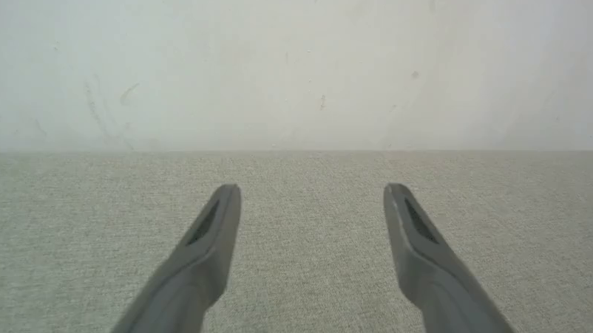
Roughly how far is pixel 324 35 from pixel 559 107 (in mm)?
459

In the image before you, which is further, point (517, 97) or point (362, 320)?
point (517, 97)

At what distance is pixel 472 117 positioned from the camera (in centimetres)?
55.7

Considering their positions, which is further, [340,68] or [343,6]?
[340,68]

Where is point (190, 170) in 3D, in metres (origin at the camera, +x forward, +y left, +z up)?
(0.306, 0.086, -0.003)

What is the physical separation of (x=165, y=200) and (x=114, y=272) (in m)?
0.073

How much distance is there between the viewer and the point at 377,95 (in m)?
0.491

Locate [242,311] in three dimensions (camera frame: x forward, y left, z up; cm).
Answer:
(18.9, 2.7, -7.2)

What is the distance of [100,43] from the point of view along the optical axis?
1.233 feet

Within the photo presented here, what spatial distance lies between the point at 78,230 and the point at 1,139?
0.267 metres

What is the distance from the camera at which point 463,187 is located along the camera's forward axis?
0.326 meters

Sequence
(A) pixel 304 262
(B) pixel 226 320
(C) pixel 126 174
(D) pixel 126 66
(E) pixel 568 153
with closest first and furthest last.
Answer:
(B) pixel 226 320
(A) pixel 304 262
(C) pixel 126 174
(D) pixel 126 66
(E) pixel 568 153

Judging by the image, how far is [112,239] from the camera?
22.6cm

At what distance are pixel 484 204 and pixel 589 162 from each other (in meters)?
0.233

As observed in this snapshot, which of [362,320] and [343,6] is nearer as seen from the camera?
[362,320]

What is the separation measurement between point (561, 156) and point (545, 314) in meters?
0.303

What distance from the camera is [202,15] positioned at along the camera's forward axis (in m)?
0.382

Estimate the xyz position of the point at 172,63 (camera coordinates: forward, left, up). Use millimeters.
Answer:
(404, 136, 114)

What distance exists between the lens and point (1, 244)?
21.6 centimetres

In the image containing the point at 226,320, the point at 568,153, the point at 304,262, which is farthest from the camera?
the point at 568,153

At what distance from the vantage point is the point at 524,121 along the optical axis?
591 mm

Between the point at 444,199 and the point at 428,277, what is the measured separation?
9.77 inches

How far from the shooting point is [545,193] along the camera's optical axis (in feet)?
1.099
